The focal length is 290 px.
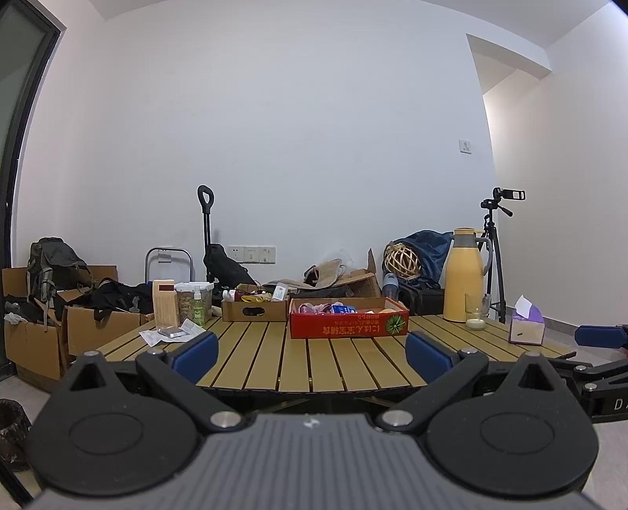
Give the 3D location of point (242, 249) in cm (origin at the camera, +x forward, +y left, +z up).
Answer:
(151.1, 37.7, 2.8)

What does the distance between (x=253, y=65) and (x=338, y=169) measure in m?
0.855

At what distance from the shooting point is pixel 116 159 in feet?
4.715

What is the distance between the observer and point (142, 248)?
4.817 ft

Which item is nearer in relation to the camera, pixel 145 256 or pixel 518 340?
pixel 518 340

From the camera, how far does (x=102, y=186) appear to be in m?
1.432

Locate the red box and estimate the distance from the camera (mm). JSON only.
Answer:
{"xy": [348, 324], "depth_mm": 746}

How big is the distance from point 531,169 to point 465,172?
1.216 m

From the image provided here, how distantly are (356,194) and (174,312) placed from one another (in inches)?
43.11

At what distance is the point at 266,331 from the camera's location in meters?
0.818

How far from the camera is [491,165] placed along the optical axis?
62.27 inches

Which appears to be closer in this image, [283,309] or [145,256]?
[283,309]

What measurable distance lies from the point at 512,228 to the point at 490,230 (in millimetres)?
1485

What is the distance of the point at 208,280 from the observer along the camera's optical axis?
124.5 centimetres

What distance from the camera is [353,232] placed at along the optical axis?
1.536 metres

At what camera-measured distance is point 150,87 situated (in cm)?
143.9

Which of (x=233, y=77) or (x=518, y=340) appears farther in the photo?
(x=233, y=77)

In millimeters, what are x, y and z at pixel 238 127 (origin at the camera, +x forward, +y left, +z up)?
(1492, 419, 715)
